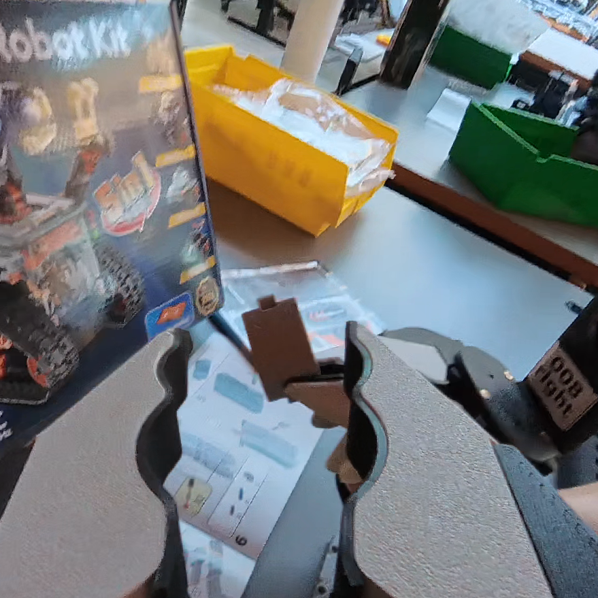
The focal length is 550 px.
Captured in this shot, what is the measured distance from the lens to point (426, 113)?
1.31 metres

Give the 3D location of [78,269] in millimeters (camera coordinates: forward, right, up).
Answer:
(340, -139, 15)

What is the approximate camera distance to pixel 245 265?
1.952ft

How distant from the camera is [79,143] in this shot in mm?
338

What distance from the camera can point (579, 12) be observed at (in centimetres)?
416.1

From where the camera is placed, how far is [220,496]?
0.35m

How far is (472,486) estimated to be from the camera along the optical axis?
0.272ft

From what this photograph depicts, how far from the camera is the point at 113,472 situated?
0.08 metres

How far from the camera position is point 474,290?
0.74 metres

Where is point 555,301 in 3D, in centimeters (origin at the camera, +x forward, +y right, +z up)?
(79.8, 35.4, -1.3)

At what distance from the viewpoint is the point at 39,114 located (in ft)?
1.03
